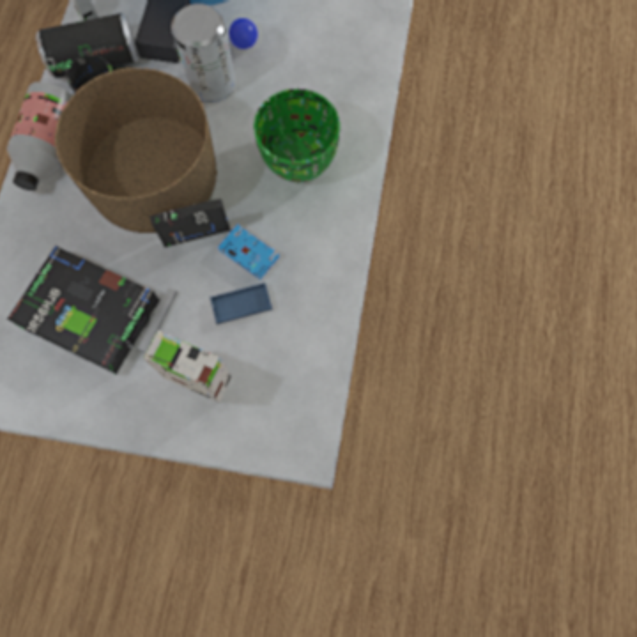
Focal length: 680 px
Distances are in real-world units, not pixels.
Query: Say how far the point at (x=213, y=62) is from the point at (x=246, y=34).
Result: ~0.105 m
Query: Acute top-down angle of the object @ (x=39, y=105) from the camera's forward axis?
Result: ~12°
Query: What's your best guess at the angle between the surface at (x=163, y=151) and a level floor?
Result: ~0°
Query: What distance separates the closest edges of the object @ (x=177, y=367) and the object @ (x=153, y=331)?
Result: ~0.033 m
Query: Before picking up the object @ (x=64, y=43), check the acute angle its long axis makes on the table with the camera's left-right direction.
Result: ~14°
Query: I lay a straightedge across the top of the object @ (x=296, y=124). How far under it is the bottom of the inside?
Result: ~0.074 m
